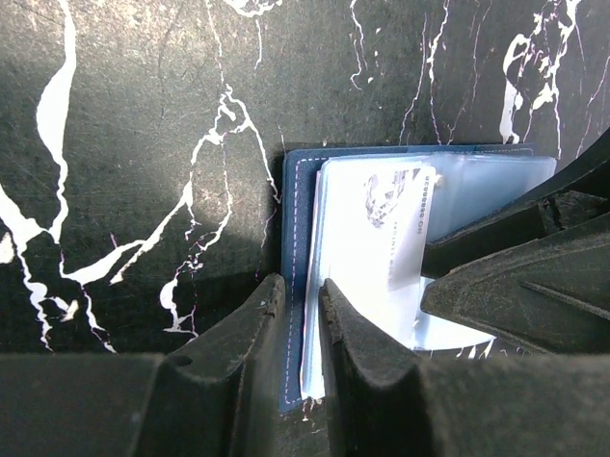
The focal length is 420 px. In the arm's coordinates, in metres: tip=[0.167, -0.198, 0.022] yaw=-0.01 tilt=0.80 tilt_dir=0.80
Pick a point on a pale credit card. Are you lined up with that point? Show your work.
Pale credit card: at (387, 221)
Where the gripper would land if lowered vertically: (298, 283)
Gap right in the image ≈ 0.039 m
Gap up in the image ≈ 0.017 m
Image right, in the arm's axes = (cos(yaw), sin(yaw)) = (cos(-0.01), sin(-0.01)) = (1.000, -0.010)
Image up, in the arm's axes = (-sin(yaw), cos(yaw)) = (0.010, 1.000)
Move = gap right × image right + gap up × image up = 0.039 × (1.000, -0.010) + 0.017 × (0.010, 1.000) = (0.039, 0.017) m
Goal = tip + move = (0.167, -0.198) + (0.039, 0.017) = (0.206, -0.181) m
Distance to move = √(0.039² + 0.017²) = 0.043 m
Lined up (within 0.02 m)? 0.043 ≥ 0.02, so no
